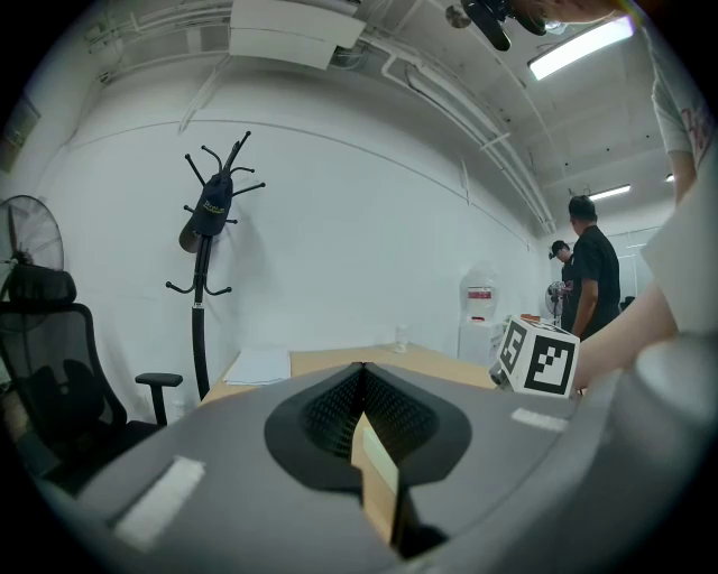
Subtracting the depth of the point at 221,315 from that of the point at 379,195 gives 400 mm.
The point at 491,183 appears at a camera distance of 1909 mm.
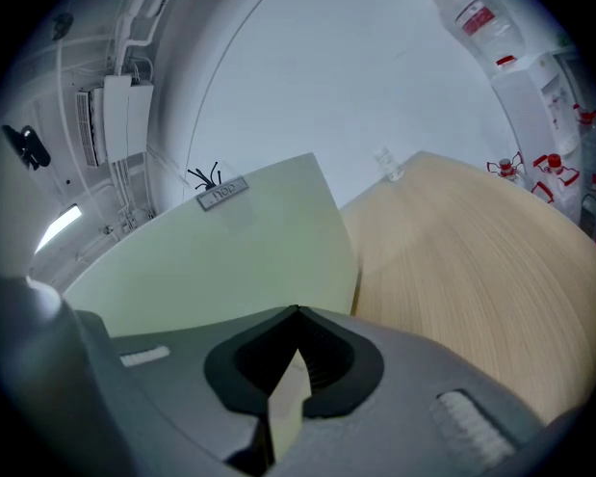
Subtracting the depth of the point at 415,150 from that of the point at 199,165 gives 629 mm.
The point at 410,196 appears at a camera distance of 362 mm.
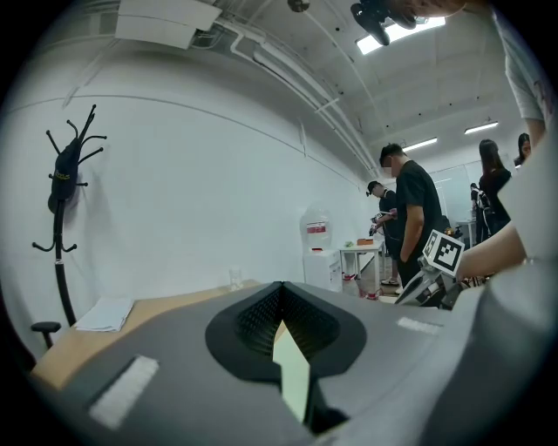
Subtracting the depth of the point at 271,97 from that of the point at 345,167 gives 1259 mm.
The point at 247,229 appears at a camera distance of 945 mm.
